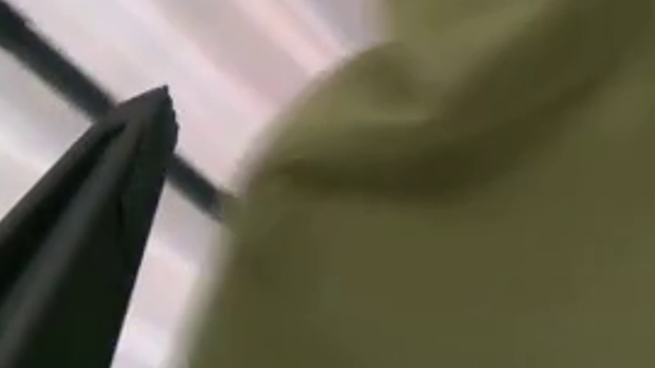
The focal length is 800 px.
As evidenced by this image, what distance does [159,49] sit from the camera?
1.168m

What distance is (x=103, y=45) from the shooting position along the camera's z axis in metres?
1.141

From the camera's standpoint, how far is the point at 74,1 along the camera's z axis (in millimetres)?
1092

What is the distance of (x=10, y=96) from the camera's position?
1144 mm
